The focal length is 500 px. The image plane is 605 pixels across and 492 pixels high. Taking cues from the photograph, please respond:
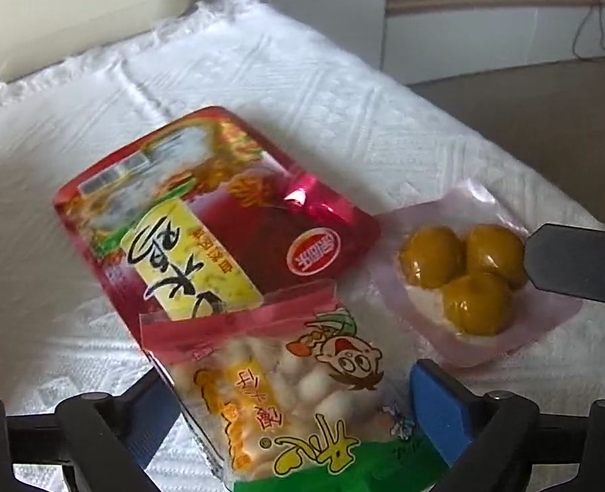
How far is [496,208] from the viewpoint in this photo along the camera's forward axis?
0.712 feet

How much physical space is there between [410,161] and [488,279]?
0.280 feet

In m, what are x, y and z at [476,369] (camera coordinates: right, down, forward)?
(0.060, 0.042, 0.162)

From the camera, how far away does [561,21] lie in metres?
1.319

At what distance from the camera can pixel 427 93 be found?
50.92 inches

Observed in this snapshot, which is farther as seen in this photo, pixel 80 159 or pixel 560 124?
pixel 560 124

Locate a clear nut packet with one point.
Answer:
[292,399]

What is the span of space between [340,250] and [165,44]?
243mm

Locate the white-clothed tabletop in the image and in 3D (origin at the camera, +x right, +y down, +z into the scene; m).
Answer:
(37, 237), at (-0.120, -0.004, 0.206)

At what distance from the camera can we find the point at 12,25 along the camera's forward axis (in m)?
0.287

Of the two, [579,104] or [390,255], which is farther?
[579,104]

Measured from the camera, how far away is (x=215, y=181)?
20.4 cm

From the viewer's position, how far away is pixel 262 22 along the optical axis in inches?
13.88

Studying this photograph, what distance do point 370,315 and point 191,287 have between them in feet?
0.212

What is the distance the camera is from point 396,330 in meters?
0.174

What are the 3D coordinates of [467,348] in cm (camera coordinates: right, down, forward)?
(5.8, 3.6, 16.7)

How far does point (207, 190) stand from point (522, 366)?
13.9 cm

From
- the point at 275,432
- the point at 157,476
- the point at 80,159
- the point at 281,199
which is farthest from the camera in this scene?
the point at 80,159

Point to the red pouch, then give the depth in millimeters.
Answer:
(197, 217), 189 millimeters

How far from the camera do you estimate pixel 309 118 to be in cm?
26.6
